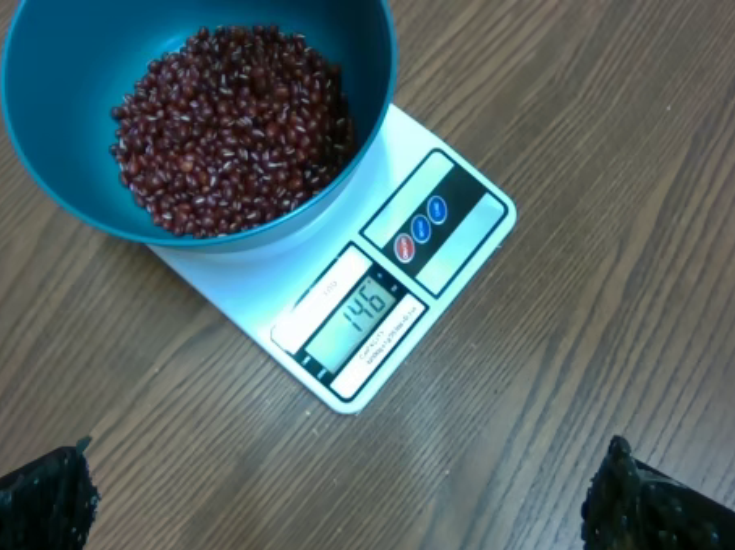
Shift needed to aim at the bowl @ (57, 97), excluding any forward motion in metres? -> 0.138m left; 0.047m up
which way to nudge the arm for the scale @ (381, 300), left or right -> right
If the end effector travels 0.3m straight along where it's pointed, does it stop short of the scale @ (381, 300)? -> nope
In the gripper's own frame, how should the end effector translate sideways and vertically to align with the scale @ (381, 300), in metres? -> 0.017m right; 0.056m down
